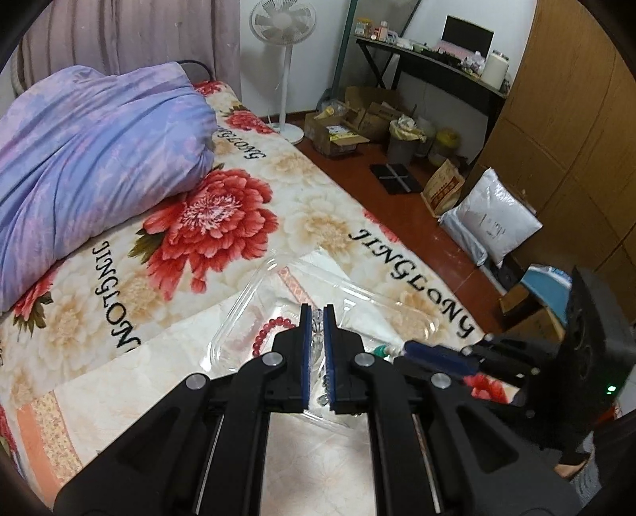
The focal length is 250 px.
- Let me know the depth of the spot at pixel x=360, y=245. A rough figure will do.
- I'd say 43 cm.
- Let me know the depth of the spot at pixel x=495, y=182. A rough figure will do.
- I'd say 86 cm.
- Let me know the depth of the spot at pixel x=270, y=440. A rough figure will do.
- I'd say 22 cm.
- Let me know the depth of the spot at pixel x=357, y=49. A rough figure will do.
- I'd say 117 cm.
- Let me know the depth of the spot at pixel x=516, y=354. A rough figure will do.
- I'd say 13 cm.
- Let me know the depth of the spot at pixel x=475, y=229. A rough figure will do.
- I'd say 96 cm.
